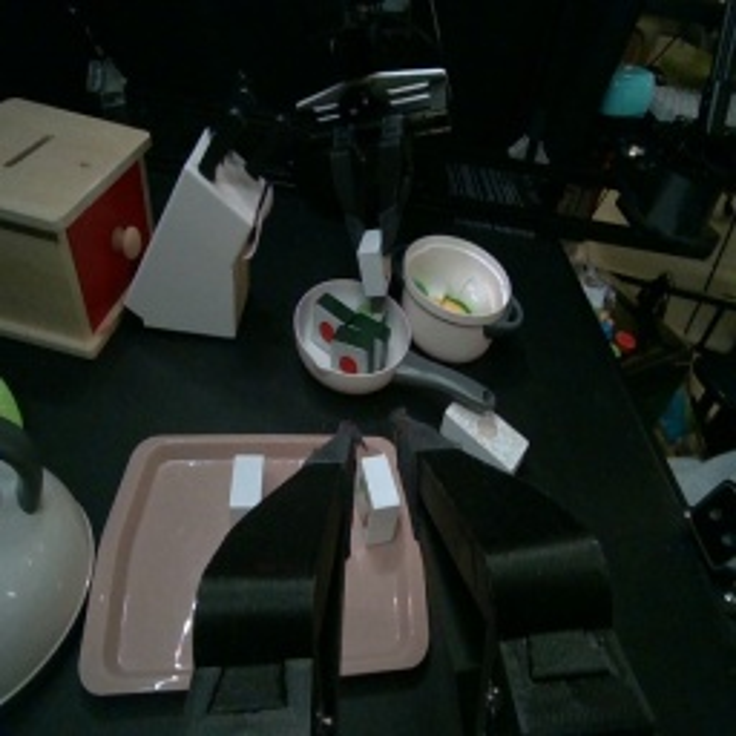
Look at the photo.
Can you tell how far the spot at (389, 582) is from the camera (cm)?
36.3 cm.
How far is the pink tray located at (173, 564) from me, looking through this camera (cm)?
34.6 cm.
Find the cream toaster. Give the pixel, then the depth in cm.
Not in this picture.
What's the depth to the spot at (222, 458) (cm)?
40.7 cm.
